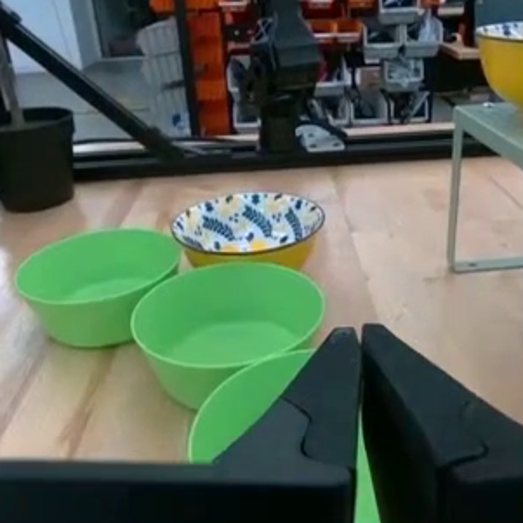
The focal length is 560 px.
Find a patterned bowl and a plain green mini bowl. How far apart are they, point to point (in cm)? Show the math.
Patterned bowl: at (247, 225), depth ~ 50.1 cm
Plain green mini bowl: at (84, 280), depth ~ 46.4 cm
Gap in the image plane ~ 14.0 cm
Depth gap = 50.1 - 46.4 = 3.7 cm
Straight-line distance = sqrt(gap in the image plane**2 + depth gap**2) = sqrt(14.0**2 + 3.7**2) = 14.5 cm
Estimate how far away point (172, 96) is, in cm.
292.3
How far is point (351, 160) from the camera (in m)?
0.737
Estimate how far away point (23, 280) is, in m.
0.410
